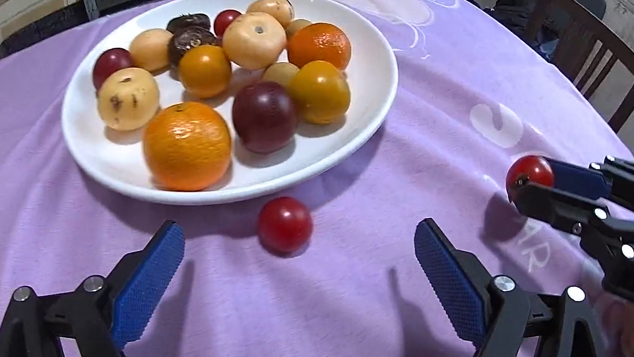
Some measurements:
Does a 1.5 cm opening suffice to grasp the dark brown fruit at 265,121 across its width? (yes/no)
No.
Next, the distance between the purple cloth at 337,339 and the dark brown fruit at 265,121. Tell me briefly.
roughly 11.5 cm
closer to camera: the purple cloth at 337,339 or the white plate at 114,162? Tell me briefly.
The purple cloth, by the look of it.
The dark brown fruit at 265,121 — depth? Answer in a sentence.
That's 15.2 cm.
